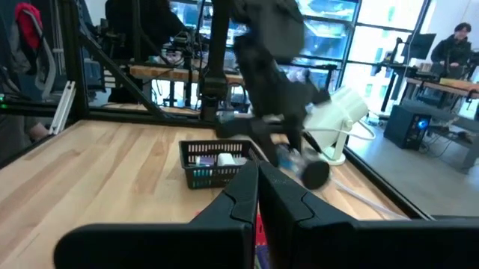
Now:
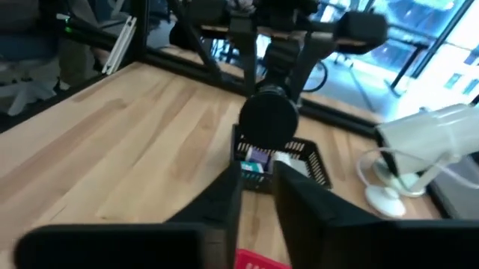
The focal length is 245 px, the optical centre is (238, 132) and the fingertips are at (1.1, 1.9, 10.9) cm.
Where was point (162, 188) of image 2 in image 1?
[129, 203]
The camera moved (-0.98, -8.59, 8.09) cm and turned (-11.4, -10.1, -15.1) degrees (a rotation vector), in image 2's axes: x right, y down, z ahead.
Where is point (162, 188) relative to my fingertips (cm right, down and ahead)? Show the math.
Match in image 1: (129, 203)
Lens distortion: small
With the camera's turn undone = (129, 203) rotated by (11.4, 10.1, 15.1) degrees = (172, 128)
Parallax in y = 128 − 188 = -60 px
Pixels from centre = 128 − 132 = -4 px
Depth = (focal length × move down − pixels from centre × move ahead) ÷ parallax = (245 × (-8.59) − (-4) × 8.09) ÷ (-60) = (-2104.55 − (-32.36)) ÷ (-60) = -2072.19 ÷ (-60) = 34.5 cm
Right of the camera = (x − centre x) × depth ÷ focal length = (162 − 238) × 34.5 ÷ 245 = -10.7 cm
Down from the camera = (y − centre y) × depth ÷ focal length = (188 − 132) × 34.5 ÷ 245 = 7.9 cm
From the fingertips = (right, down, depth) − fingertips = (-10.7, 7.9, 34.5) − (1.1, 1.9, 10.9) = (-11.8, 6.0, 23.6) cm
If I closed now, would that point be between the fingertips? no
